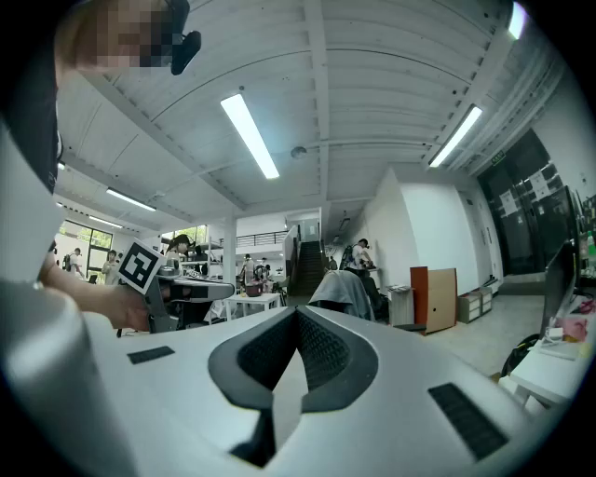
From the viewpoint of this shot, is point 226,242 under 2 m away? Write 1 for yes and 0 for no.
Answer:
0
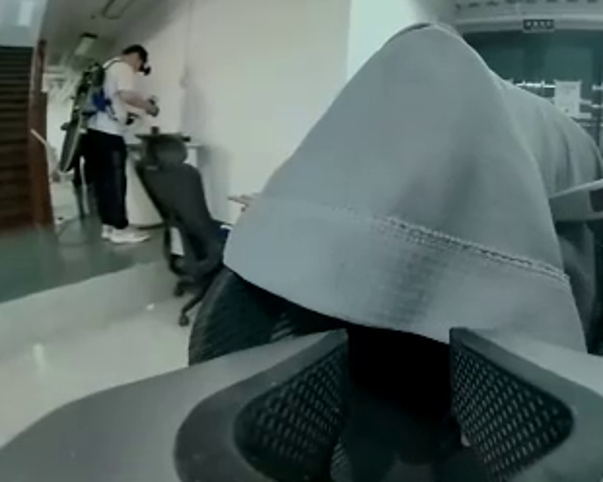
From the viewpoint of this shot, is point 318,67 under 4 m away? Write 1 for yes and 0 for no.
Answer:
1
